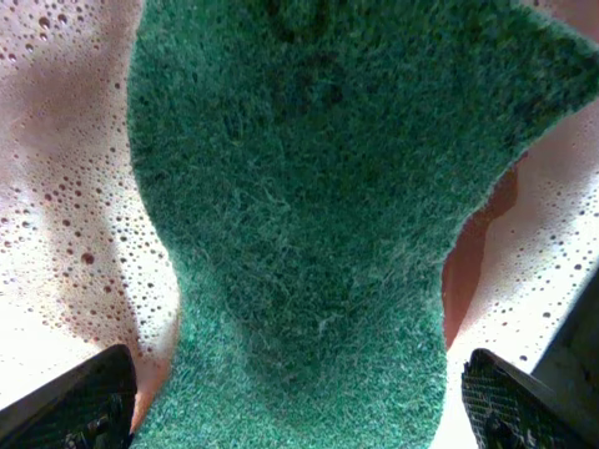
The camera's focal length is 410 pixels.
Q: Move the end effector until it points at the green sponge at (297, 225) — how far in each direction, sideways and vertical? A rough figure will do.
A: 0.00 metres right and 0.04 metres up.
